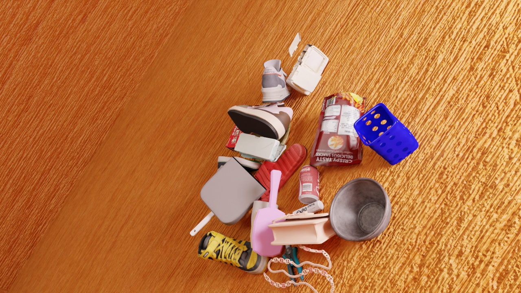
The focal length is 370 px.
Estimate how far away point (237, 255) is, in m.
1.025
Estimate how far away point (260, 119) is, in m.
1.182
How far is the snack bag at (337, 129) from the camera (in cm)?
99.8
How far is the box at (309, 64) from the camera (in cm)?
116.3
